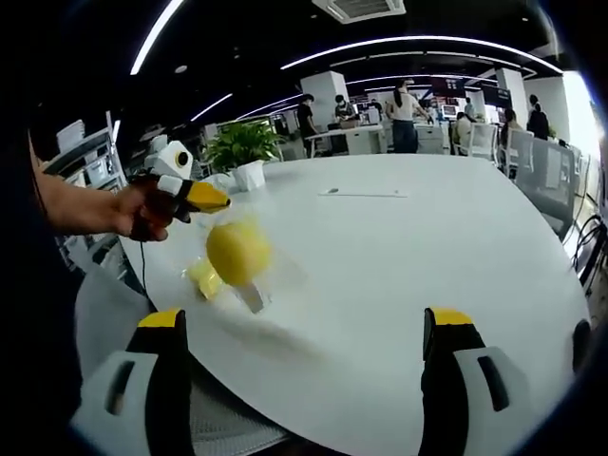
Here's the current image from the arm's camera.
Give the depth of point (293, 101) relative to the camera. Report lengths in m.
I'd say 5.197 m.
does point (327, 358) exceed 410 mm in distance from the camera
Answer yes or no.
no
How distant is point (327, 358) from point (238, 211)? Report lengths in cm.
It's about 60.9 cm.
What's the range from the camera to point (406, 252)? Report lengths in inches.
12.7 in, roughly.
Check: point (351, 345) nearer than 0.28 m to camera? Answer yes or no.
yes
